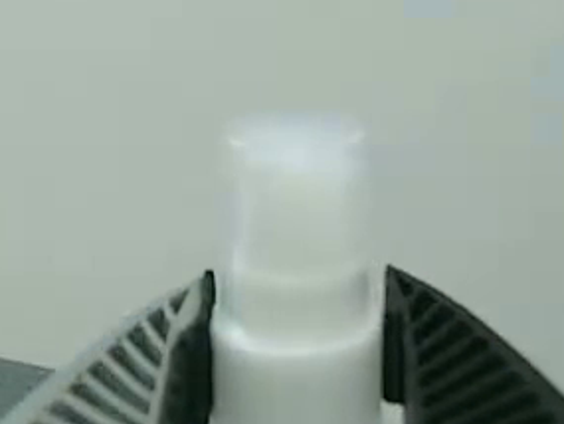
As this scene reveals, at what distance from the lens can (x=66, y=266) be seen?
57.9 centimetres

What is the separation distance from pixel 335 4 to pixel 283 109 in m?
0.071

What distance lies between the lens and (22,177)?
0.549 metres

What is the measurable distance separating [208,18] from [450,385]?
0.428m

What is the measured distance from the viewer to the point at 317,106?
21.00 inches

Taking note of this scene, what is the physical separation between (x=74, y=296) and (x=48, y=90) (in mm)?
140

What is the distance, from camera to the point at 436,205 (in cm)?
56.8

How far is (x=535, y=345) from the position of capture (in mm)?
621

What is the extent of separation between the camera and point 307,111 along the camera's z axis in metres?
0.534

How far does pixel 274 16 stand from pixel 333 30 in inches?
1.40

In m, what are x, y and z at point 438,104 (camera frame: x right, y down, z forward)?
(0.095, -0.066, 0.535)

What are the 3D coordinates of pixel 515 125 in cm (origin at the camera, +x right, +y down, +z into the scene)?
(14.5, -5.3, 54.4)

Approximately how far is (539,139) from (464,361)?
0.467 metres

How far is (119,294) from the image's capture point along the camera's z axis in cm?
58.9

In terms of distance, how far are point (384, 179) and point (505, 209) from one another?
0.083 metres

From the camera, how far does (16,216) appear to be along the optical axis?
22.12 inches

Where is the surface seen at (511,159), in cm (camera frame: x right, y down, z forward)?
(14.6, -3.3, 55.6)

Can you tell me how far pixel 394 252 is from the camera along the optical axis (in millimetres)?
585
